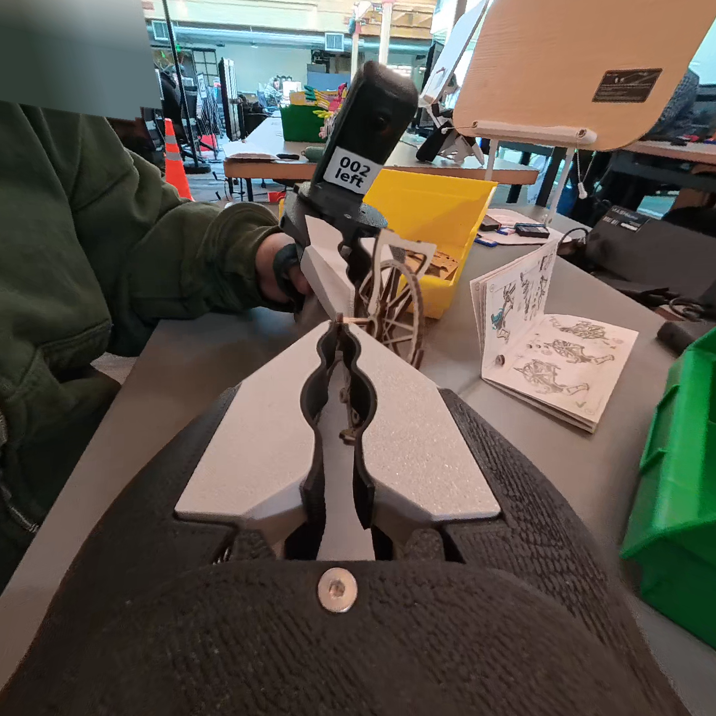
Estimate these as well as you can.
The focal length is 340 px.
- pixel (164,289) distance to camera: 33.4 cm
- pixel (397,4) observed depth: 494.8 cm
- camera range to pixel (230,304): 35.7 cm
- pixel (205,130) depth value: 442.5 cm
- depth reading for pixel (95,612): 5.0 cm
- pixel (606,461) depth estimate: 24.6 cm
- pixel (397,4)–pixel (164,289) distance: 691.9 cm
